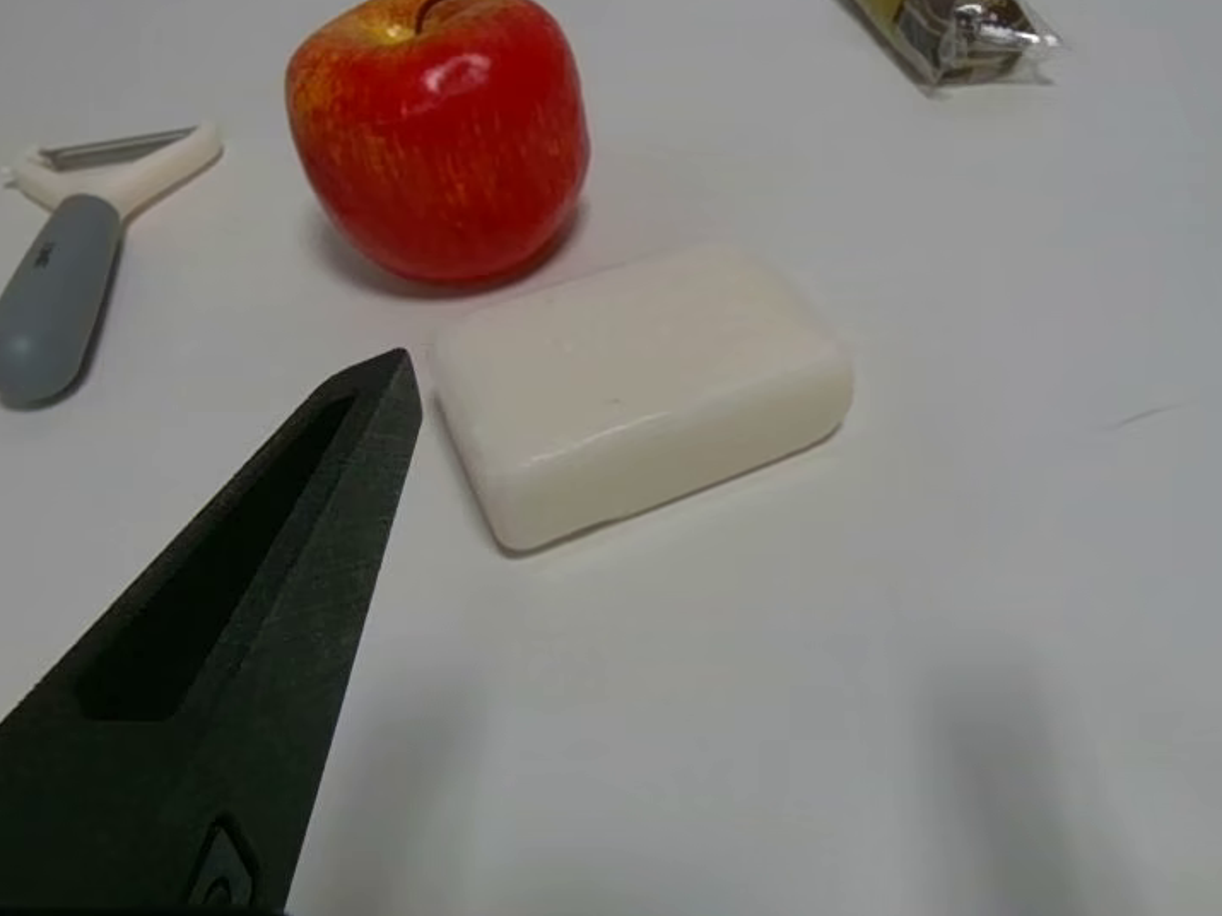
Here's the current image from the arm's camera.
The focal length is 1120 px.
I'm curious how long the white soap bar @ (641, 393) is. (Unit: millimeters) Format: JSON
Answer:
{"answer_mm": 93}
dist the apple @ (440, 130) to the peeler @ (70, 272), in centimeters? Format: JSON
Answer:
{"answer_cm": 13.1}
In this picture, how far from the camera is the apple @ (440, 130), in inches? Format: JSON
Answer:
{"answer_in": 11.3}
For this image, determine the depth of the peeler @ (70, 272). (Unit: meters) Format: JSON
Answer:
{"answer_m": 0.327}
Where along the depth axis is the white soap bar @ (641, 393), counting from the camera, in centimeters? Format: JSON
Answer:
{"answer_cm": 25.8}
